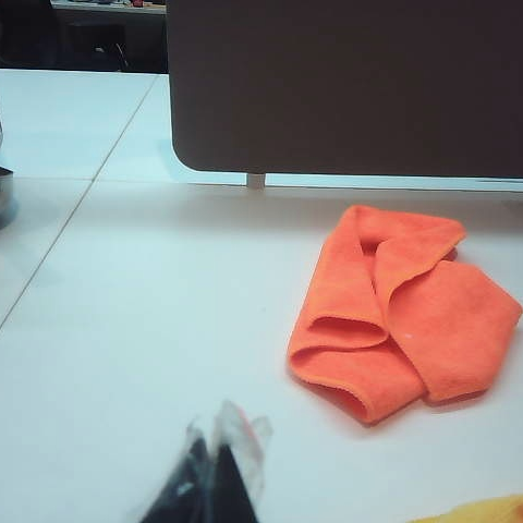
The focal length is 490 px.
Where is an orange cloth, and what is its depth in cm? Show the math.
Position in the image: (402, 324)
Edges: (310, 286), (503, 354)
Apparent span = sqrt((503 - 310)^2 + (354 - 286)^2) = 205 px
Actual span: about 14.5 cm
Distance from the camera = focal length * actual span / apparent span = 490 * 14.5 / 205 = 34.7 cm
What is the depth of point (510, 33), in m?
0.536
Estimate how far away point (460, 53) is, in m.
0.544
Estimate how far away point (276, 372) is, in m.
0.334
